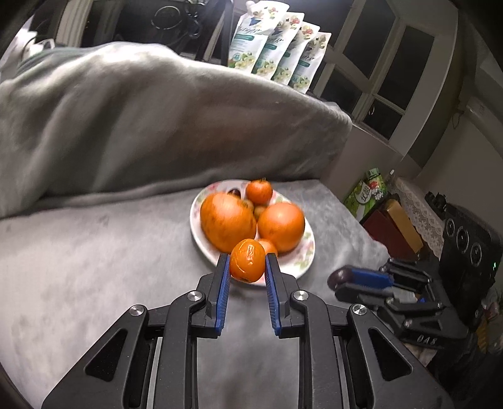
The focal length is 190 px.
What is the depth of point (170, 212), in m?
0.259
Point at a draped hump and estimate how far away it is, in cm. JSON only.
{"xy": [141, 119], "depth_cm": 19.0}
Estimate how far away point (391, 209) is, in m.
0.637
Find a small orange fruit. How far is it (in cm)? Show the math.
Position in the image: (246, 260)
Edges: (246, 282), (248, 238)
Size in pixels = sqrt((248 - 246)^2 + (282 - 238)^2) = 44 px
True size: about 2.8 cm
Distance = focal length * true size / size in pixels = 190 * 2.8 / 44 = 12.1 cm
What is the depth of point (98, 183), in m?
0.217
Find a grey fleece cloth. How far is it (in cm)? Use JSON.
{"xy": [94, 252], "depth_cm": 17.0}
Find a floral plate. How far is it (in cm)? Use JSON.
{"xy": [306, 257], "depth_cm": 24.6}
